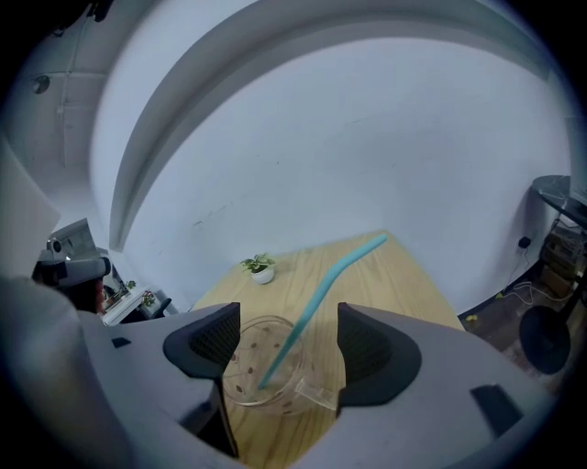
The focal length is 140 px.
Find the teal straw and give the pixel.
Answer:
(325,280)

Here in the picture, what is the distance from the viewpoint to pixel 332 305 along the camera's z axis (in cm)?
23.0

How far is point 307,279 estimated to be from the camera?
32.1 cm

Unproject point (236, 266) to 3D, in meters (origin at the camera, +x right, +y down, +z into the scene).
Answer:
(-0.255, 0.145, 0.585)

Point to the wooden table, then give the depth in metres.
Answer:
(412, 283), 0.190 metres

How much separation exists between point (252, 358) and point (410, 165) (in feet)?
1.893

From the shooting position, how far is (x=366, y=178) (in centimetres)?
35.1

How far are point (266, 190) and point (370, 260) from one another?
364 millimetres

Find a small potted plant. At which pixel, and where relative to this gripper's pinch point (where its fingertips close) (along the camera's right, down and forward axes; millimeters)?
(261,267), offset (-76, 37, 247)

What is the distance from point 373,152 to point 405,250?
27.2cm

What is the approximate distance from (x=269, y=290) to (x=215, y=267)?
0.471 meters

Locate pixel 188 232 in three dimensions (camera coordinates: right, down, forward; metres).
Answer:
(-0.533, -0.009, 0.607)

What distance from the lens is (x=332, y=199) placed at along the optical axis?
15.65 inches

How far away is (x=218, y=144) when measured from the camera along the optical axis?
0.405 m

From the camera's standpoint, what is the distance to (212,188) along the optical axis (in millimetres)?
478

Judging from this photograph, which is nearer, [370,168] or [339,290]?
[339,290]

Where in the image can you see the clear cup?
[266, 370]

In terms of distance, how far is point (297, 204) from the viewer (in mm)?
430

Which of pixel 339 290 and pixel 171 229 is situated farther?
pixel 171 229

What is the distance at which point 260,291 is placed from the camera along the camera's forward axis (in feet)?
1.118

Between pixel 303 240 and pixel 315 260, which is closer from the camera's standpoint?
pixel 315 260
